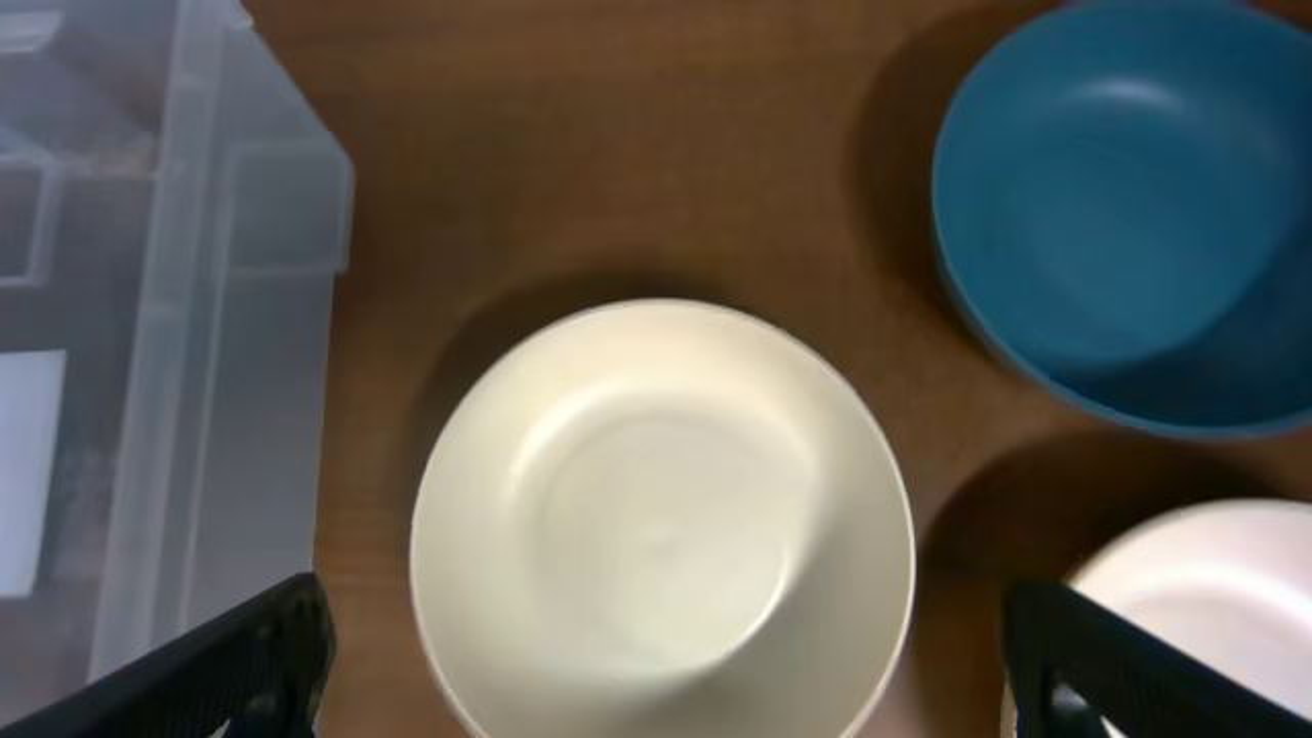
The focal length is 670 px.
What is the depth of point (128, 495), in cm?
19.6
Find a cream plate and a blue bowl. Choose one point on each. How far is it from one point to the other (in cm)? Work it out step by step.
Cream plate: at (661, 511), depth ≈ 31.4 cm
Blue bowl: at (1128, 206), depth ≈ 33.2 cm
Gap in the image plane ≈ 27.9 cm
Depth gap = 33.2 - 31.4 = 1.8 cm
Straight-line distance = sqrt(gap in the image plane^2 + depth gap^2) = sqrt(27.9^2 + 1.8^2) = 28.0 cm
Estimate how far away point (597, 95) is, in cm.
36.6
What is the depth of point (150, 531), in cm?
19.8
